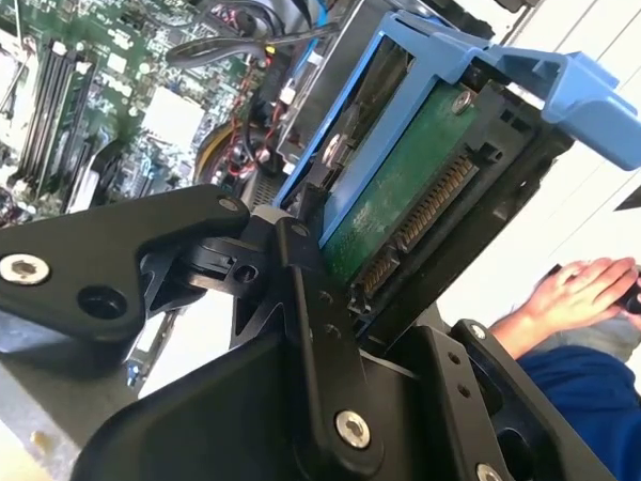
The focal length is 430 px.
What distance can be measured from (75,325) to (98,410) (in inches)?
0.54

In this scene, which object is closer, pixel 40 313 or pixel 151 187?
pixel 40 313

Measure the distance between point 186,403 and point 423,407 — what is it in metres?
0.050

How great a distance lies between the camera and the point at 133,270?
75 millimetres

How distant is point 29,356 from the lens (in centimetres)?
6.4

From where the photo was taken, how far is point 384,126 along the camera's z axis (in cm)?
12.5

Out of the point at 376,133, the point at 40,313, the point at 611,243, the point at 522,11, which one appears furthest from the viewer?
the point at 611,243

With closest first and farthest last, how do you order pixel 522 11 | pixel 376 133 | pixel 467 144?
pixel 467 144 < pixel 376 133 < pixel 522 11

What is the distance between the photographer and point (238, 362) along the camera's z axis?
75mm

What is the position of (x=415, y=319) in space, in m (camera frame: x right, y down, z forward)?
(0.024, 0.020, 0.108)

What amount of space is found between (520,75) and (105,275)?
9.2 cm

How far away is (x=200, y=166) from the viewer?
344 millimetres

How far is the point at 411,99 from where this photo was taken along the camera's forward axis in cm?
11.5

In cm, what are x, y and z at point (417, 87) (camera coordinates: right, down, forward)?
(2.6, -4.2, 11.4)

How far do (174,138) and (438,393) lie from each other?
36.9 cm

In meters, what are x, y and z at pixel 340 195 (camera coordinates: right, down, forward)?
(0.006, -0.014, 0.135)

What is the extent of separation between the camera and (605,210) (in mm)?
458

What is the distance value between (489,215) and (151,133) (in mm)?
371

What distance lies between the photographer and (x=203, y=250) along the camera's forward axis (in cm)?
10.3

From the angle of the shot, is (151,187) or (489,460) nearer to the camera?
(489,460)

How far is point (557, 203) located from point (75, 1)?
495 millimetres

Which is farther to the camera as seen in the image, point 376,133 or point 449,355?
point 376,133

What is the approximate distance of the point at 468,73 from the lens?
10.0cm
